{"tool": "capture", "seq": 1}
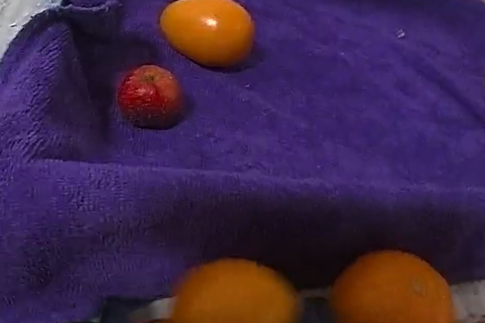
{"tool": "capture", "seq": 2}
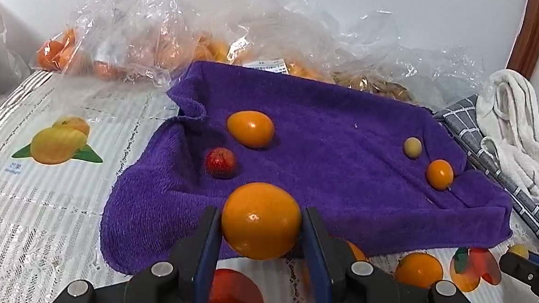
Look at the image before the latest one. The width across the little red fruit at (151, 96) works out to 2.4 cm.
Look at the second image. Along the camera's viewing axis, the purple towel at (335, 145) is 29.1 cm out.
